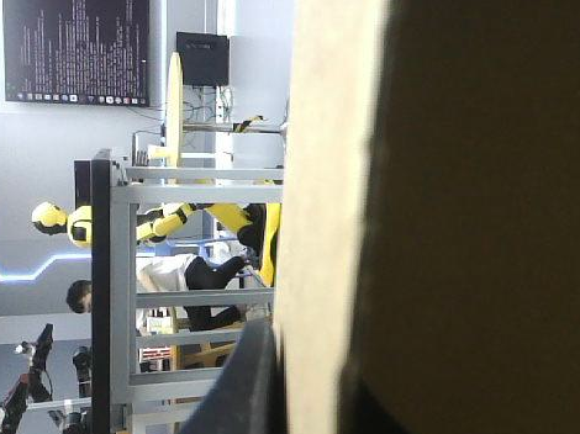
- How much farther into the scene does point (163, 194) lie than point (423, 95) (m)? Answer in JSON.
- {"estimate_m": 1.54}
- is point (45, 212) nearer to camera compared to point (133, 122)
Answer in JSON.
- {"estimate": true}
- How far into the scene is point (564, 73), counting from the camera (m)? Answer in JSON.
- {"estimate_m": 0.08}
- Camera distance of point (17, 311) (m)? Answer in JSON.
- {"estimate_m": 5.34}
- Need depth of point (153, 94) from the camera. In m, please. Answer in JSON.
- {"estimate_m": 5.32}
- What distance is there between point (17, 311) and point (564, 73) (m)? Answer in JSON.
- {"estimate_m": 5.84}
